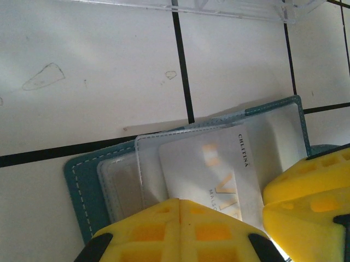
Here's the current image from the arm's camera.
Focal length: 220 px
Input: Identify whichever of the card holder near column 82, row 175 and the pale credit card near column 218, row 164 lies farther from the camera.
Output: The pale credit card
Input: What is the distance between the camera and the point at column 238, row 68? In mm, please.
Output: 135 mm
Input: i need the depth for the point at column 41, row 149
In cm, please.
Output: 8.1 cm
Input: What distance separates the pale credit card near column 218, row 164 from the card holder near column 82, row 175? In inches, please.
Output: 2.5 in
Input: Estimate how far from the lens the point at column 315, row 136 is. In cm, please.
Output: 17.5 cm
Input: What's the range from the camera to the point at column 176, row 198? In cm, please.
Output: 9.8 cm
